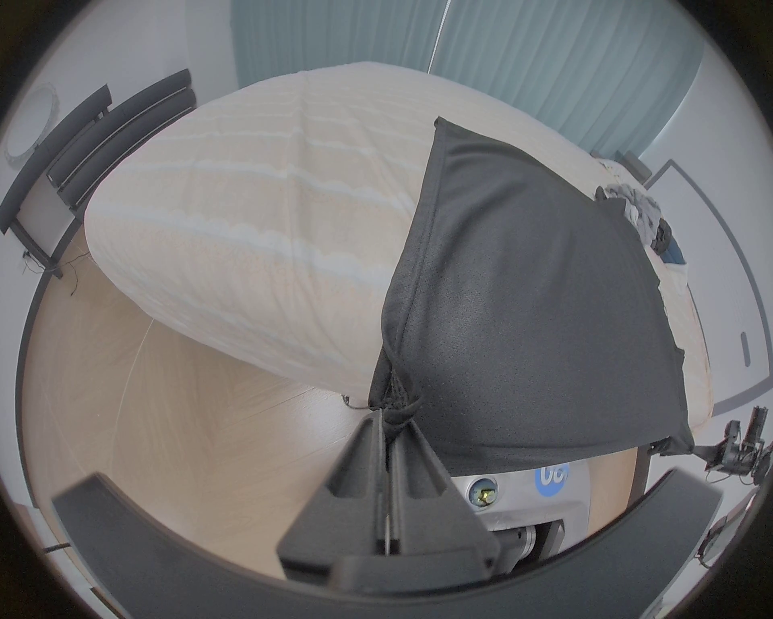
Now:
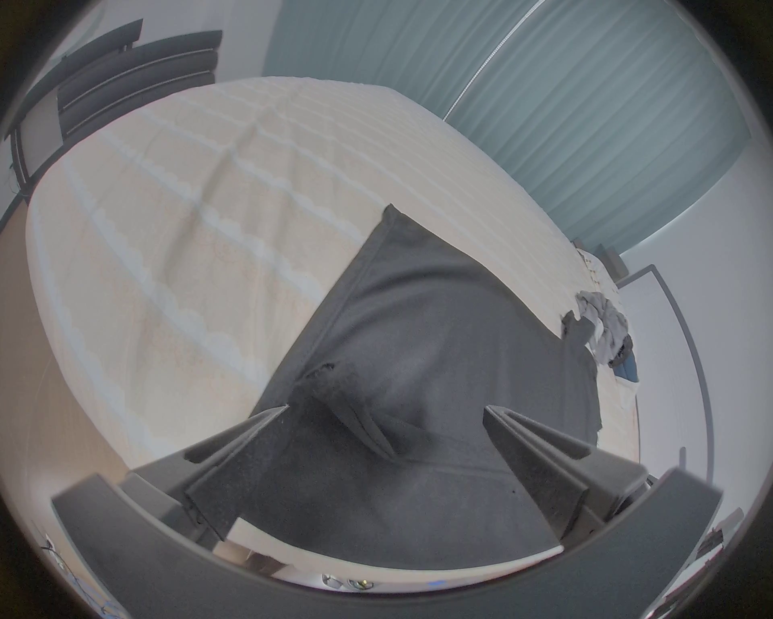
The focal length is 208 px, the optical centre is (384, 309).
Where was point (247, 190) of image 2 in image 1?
[331, 128]
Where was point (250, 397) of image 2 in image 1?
[404, 217]
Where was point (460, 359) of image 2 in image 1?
[528, 202]
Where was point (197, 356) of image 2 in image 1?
[353, 201]
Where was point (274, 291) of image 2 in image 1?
[390, 167]
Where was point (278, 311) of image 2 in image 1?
[398, 176]
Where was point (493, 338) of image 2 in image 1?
[545, 195]
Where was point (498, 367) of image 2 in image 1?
[557, 213]
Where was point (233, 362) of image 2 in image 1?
[383, 200]
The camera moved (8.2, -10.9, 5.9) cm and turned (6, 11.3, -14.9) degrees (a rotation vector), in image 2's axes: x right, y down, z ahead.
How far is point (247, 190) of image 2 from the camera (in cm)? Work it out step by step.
Match in image 1: (331, 128)
Lens distortion: too large to triangulate
Estimated depth ≈ 16.2 cm
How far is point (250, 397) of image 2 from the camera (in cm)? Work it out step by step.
Match in image 1: (404, 217)
Lens distortion: too large to triangulate
Estimated depth ≈ 10.8 cm
